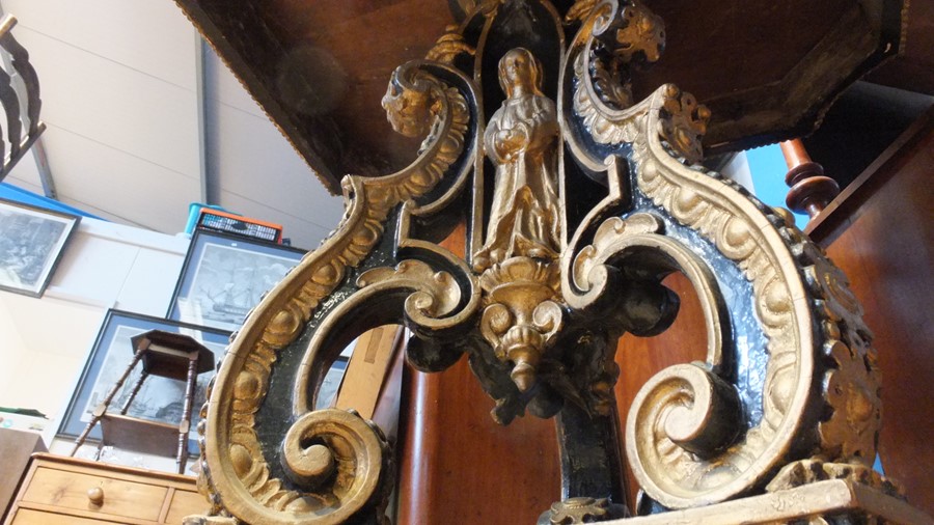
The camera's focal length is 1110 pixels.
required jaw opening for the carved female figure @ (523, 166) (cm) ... 7
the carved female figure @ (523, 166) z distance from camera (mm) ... 1289
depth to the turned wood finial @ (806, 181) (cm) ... 178
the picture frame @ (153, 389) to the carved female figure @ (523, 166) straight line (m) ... 2.39
